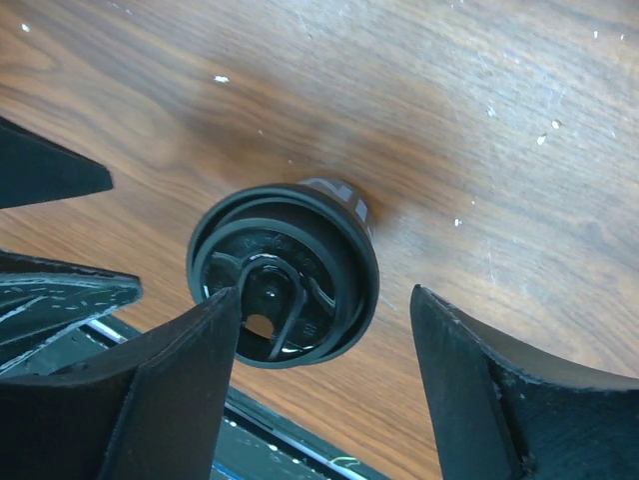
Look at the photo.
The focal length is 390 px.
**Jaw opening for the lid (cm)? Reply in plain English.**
The real width of the lid is roughly 8.7 cm.

